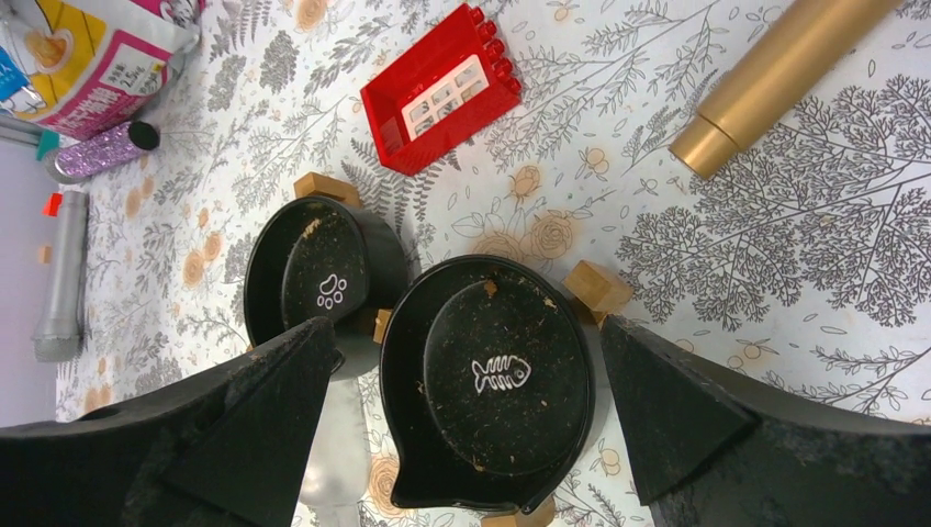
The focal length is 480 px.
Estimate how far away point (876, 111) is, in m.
0.207
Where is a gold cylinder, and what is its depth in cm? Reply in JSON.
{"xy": [780, 78], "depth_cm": 20.8}
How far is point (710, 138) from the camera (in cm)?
22.4
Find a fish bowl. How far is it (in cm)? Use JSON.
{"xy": [493, 379], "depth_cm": 26.8}
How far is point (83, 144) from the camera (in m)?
0.590
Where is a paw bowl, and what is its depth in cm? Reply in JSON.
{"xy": [313, 281], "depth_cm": 35.7}
